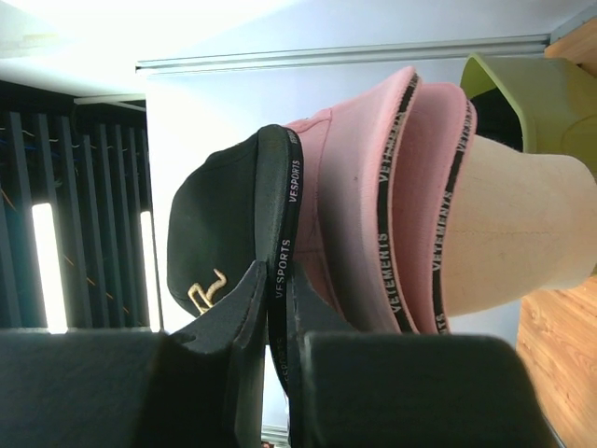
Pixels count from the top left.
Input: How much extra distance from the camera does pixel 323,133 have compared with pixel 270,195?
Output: 2.4 centimetres
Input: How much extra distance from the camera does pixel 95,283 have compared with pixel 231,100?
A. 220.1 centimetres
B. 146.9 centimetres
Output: B
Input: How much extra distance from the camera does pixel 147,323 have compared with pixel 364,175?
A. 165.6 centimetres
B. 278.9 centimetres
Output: B
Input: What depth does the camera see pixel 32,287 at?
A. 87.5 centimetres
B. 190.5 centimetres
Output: B
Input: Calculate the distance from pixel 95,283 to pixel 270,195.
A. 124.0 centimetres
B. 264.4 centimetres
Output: B
